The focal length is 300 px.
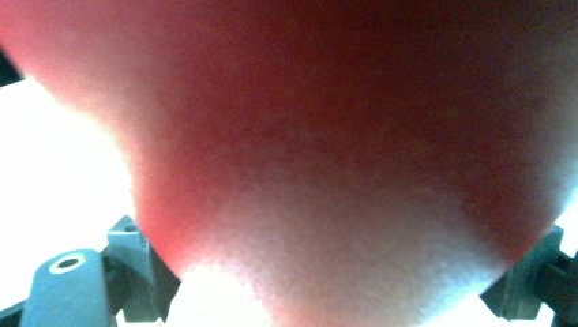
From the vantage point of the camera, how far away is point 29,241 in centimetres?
18.6

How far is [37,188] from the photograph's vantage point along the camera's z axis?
21.9 centimetres

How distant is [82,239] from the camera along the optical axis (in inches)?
7.37

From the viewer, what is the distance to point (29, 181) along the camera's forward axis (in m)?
0.224

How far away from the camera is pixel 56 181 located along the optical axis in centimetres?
22.3

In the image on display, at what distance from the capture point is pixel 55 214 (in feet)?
0.658

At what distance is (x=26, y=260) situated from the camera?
0.579ft

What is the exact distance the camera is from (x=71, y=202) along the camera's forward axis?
0.684ft

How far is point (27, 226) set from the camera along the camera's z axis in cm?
19.4
